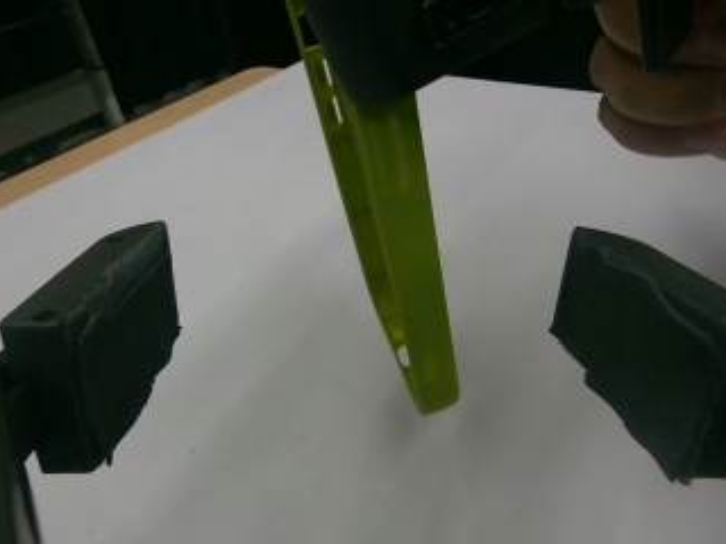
What is the true 3D distance from point (314, 60) to point (384, 497)?
0.164 meters.
What is the true 3D distance from point (679, 329) to point (289, 207)?
0.301 meters.
What is the true 3D distance from point (71, 139) to point (443, 332)?
2.284 meters.
Give me the depth of point (409, 168).
0.109 meters.
Depth check: is point (443, 332) in front of point (314, 60) from the camera's point of view?
Yep.
Please compare point (289, 207) and point (679, 329) and say which is nearer to the camera.
Point (679, 329).
Quick one: depth of point (71, 139)?
1.970 meters.
